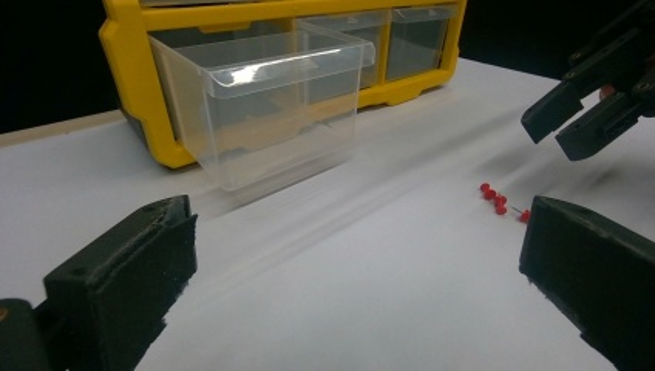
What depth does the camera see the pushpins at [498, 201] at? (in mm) 246
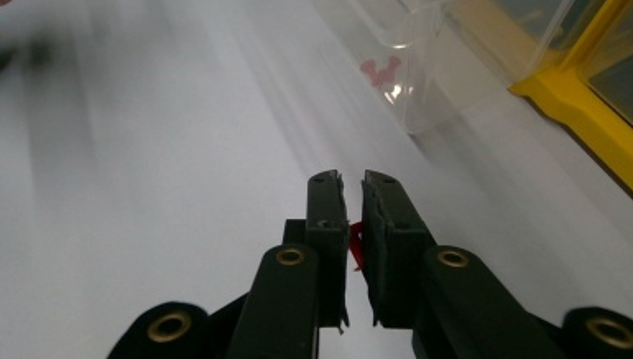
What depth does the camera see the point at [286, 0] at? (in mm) 264
